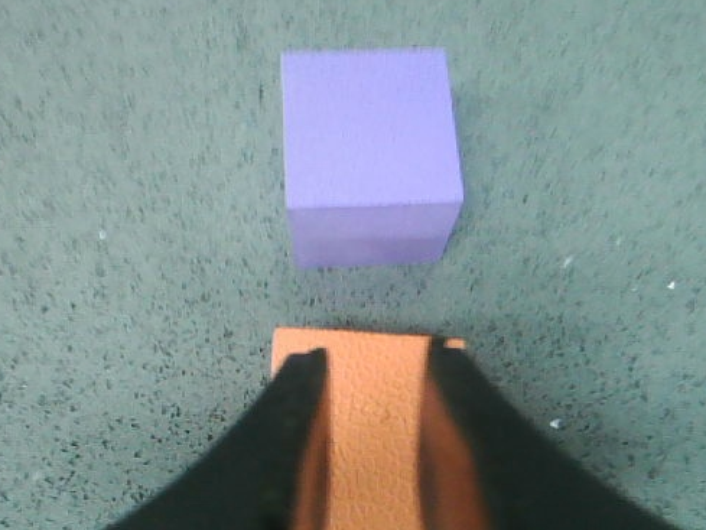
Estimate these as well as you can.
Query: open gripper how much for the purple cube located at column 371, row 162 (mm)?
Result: 59 mm.
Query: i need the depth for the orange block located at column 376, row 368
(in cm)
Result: 21.4 cm.
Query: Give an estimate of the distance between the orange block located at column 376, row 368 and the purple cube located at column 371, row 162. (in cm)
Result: 7.1 cm.
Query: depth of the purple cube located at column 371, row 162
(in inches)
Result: 9.5 in.
